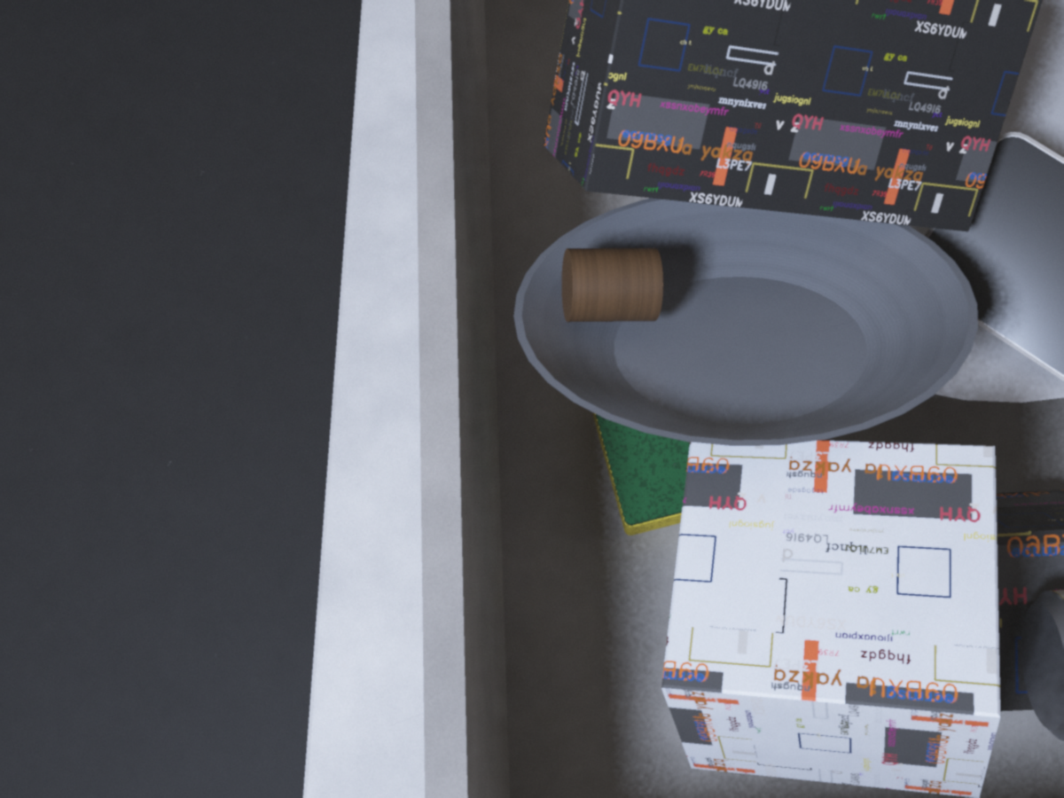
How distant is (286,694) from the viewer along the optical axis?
1.349m

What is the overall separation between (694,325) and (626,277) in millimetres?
42

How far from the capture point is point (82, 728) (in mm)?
1352

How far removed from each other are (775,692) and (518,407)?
0.259 m

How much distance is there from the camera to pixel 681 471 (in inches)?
22.59

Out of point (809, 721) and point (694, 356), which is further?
point (694, 356)

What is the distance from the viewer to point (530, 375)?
622 mm

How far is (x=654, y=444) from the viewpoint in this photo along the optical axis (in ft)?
1.897

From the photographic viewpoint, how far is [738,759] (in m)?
0.445

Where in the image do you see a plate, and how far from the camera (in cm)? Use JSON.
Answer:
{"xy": [755, 324], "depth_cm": 50.2}

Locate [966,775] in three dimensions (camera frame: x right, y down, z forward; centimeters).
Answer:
(14.0, 12.2, 41.9)

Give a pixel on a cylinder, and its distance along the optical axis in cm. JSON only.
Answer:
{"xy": [612, 285], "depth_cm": 47.7}

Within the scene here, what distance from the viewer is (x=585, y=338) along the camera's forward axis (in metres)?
0.495

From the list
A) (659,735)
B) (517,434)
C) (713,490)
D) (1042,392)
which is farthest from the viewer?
(517,434)

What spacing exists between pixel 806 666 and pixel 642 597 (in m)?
0.201

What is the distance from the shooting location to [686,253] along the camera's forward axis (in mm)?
536

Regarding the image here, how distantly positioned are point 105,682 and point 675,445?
3.217 feet

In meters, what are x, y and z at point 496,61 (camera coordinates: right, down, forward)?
(-0.018, -0.176, 0.676)

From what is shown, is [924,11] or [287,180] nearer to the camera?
[924,11]
